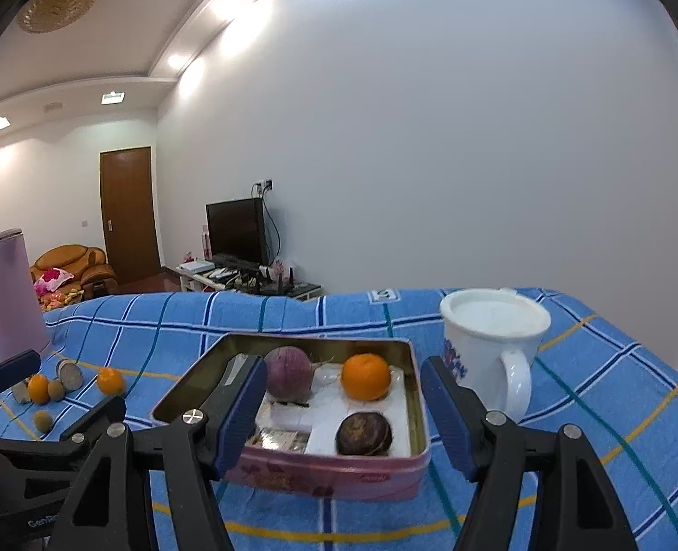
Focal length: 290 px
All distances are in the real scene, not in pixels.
What distance separates the spot at pixel x=157, y=97 from the spot at pixel x=126, y=271? Roughly is fine. -> 2.7 m
Estimate depth: the spot at pixel x=162, y=205. Roughly is fine. -> 3.5 m
How far is the spot at pixel x=553, y=101 from where the picture was taken? Roughly is fine. -> 0.7 m
The spot at pixel x=162, y=205 and the spot at pixel x=231, y=272: distance? Roughly is fine. -> 2.6 m
Which has the lower depth value, the spot at pixel x=401, y=116 or the spot at pixel x=157, y=97? -> the spot at pixel x=401, y=116
how far is it the spot at pixel x=553, y=101 to the spot at pixel x=401, y=116
Roughly is fine. -> 0.7 m
